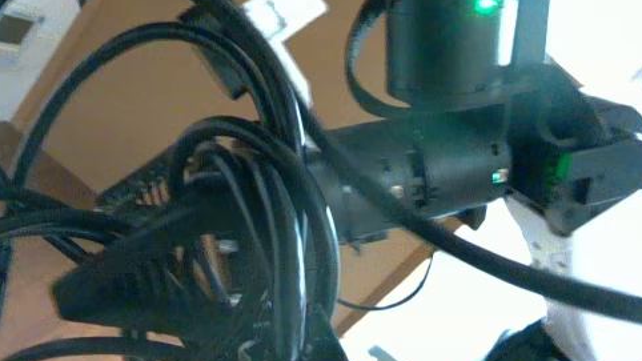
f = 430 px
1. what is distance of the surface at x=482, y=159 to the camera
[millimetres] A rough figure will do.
Approx. 215 millimetres.
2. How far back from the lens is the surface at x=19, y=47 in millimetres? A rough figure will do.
Approx. 736 millimetres.
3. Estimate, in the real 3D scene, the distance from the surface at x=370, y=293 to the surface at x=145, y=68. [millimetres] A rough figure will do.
Approx. 669 millimetres.
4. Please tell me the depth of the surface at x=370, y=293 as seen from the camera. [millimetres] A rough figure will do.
Approx. 940 millimetres.
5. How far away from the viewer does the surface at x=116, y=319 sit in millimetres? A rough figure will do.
Approx. 147 millimetres.
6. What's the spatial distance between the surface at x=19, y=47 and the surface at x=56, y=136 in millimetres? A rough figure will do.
Approx. 220 millimetres.
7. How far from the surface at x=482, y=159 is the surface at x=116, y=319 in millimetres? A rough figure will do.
Approx. 175 millimetres.
